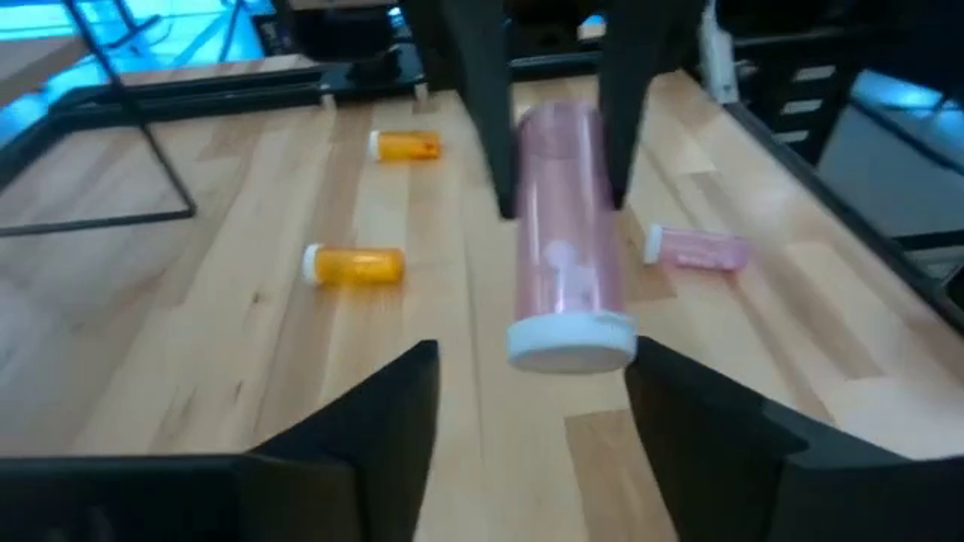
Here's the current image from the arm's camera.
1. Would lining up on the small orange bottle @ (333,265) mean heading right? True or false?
False
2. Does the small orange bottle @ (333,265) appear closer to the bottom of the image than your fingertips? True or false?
False.
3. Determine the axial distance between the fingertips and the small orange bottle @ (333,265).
21.7 cm ahead.
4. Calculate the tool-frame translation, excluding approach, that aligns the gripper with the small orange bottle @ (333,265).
It's 11.5 cm left and 5.1 cm down in the gripper's frame.
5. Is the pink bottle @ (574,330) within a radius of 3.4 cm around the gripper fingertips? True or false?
True
